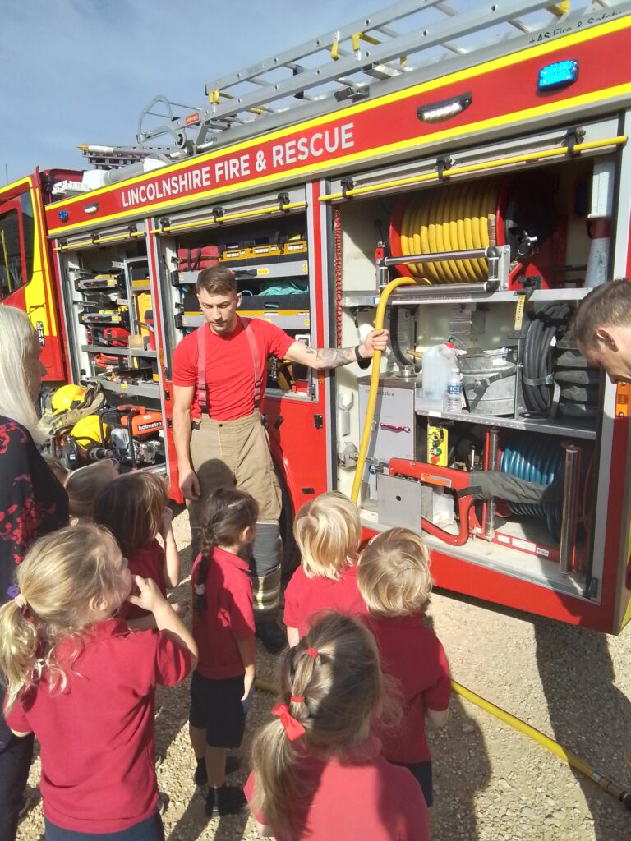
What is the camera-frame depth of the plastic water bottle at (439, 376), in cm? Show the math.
Edges: (441, 344), (438, 410)
True size across the line of sight ≈ 34.7 cm
Size in pixels = sqrt((441 - 438)^2 + (410 - 344)^2) = 66 px
Focal length ≈ 600 px
Depth = focal length * true size / size in pixels = 600 * 34.7 / 66 = 315.5 cm
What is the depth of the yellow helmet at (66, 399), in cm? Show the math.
Edges: (50, 403), (85, 391)
True size across the line of sight ≈ 34.4 cm
Size in pixels = sqrt((85 - 50)^2 + (403 - 391)^2) = 37 px
Depth = focal length * true size / size in pixels = 600 * 34.4 / 37 = 557.8 cm
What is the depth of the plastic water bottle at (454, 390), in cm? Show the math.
Edges: (456, 368), (456, 413)
True size across the line of sight ≈ 22.9 cm
Size in pixels = 413 - 368 = 45 px
Depth = focal length * true size / size in pixels = 600 * 22.9 / 45 = 305.3 cm
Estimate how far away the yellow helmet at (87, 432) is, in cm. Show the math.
Edges: (70, 431), (108, 431)
True size across the line of sight ≈ 33.1 cm
Size in pixels = 108 - 70 = 38 px
Depth = focal length * true size / size in pixels = 600 * 33.1 / 38 = 522.6 cm
